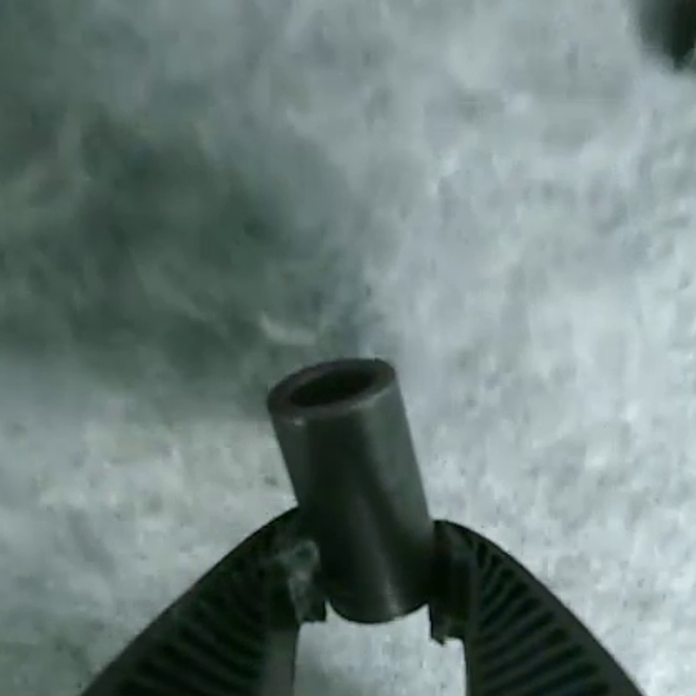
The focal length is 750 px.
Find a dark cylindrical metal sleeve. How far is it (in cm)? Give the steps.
Pixel: (350, 472)
Edges: (325, 362), (390, 620)
Span in the image = √((390 − 325)² + (620 − 362)²) = 266 px
Physical span ≈ 4.1 cm
Depth = focal length × physical span / span in the image = 750 × 4.1 / 266 = 11.6 cm
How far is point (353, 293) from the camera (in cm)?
14.2
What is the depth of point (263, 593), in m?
0.10
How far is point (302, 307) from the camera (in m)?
0.14
